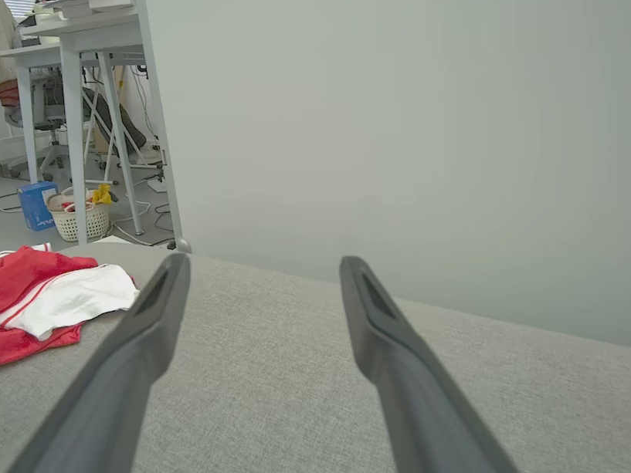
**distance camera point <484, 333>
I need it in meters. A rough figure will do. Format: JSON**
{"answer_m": 0.39}

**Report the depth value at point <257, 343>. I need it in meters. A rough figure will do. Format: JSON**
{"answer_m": 0.35}

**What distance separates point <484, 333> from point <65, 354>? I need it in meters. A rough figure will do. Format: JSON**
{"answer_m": 0.40}

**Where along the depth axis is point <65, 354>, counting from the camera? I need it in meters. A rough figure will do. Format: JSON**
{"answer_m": 0.32}

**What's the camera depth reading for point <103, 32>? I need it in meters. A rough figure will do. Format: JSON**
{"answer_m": 0.91}

